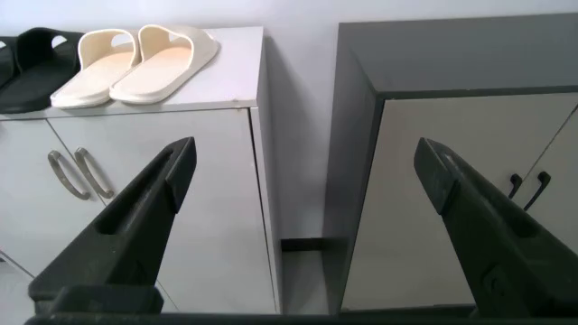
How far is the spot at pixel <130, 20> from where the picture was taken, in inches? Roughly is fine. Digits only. 21
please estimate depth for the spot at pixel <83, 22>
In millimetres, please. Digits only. 538
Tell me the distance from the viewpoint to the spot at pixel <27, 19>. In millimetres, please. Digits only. 522
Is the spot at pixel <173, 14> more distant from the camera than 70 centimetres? No.
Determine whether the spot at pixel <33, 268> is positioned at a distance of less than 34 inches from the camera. Yes.
